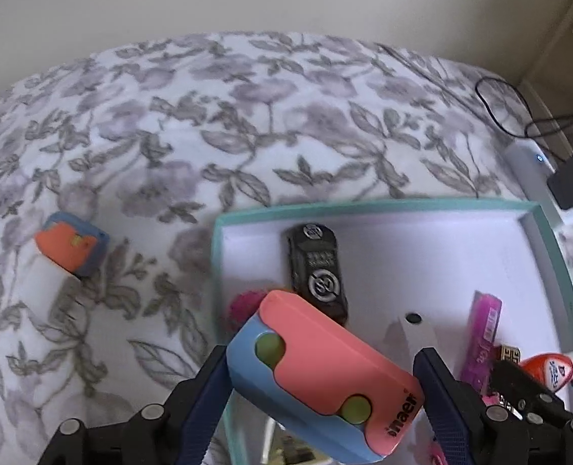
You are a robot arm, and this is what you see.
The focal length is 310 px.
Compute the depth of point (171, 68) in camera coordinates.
33.4 centimeters
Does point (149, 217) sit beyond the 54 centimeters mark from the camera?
Nope
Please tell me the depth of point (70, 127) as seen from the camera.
28.6 centimeters
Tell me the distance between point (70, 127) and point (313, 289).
33.5 centimeters
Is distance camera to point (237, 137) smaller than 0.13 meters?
Nope
